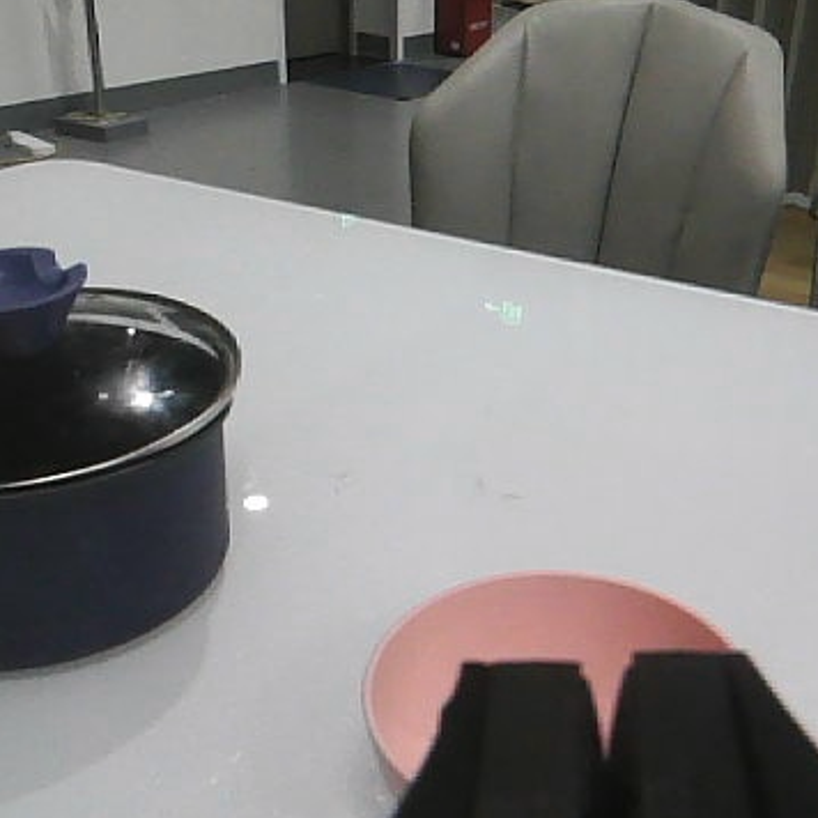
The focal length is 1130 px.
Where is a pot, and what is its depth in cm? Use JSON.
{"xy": [42, 504], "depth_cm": 42.0}
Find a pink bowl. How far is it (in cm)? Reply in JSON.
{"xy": [568, 619], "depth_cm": 44.8}
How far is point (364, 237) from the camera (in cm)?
99.5
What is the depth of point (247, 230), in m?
0.982
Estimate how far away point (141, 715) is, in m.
0.441
